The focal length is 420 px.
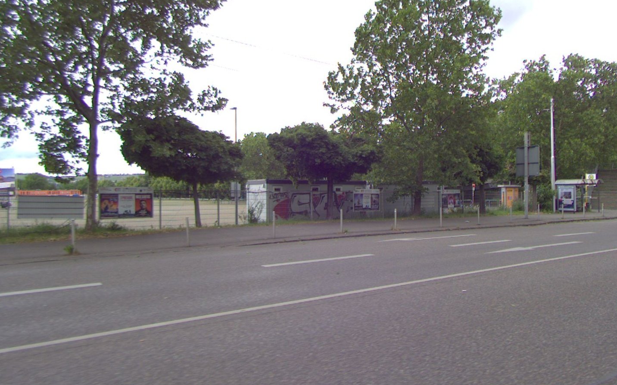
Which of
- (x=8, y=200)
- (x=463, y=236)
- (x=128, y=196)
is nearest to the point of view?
(x=463, y=236)

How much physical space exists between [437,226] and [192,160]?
10.8 meters

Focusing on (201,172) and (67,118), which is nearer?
(67,118)

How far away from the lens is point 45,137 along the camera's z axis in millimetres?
14457

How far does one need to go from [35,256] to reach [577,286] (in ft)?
37.2

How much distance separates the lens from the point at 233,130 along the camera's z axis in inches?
836

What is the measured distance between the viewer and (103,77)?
58.4ft

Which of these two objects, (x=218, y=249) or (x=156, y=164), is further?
(x=156, y=164)

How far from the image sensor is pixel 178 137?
16.4 m

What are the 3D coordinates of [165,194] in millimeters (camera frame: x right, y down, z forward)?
(-5894, 74, 17718)

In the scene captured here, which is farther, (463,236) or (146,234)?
(146,234)

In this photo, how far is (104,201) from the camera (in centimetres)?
1637

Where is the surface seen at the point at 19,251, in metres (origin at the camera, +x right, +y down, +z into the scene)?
(-7.43, 1.46, 11.13)

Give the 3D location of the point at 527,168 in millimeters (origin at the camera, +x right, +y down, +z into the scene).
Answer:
(13628, -1411, 26004)

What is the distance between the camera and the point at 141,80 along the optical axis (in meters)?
15.2

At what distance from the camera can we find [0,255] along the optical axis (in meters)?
10.5

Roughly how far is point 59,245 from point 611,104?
5582 centimetres

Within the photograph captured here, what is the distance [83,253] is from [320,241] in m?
6.45

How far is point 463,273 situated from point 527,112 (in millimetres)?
45924

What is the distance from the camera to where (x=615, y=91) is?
159 feet

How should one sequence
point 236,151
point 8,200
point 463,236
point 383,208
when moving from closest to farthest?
1. point 463,236
2. point 8,200
3. point 236,151
4. point 383,208

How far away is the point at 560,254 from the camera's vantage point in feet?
30.3

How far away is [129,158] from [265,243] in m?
7.94
